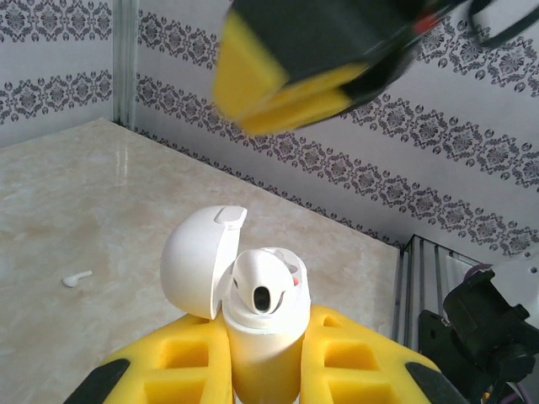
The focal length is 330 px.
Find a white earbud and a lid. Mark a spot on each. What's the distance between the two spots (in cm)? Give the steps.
White earbud: pixel (70, 281), depth ≈ 39.1 cm
Lid: pixel (200, 248), depth ≈ 7.2 cm
Gap in the image plane ≈ 23.2 cm
Depth gap = 39.1 - 7.2 = 31.9 cm
Distance = √(gap in the image plane² + depth gap²) = √(23.2² + 31.9²) = 39.4 cm
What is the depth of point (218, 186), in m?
0.649
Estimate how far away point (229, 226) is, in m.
0.079
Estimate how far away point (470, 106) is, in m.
0.543
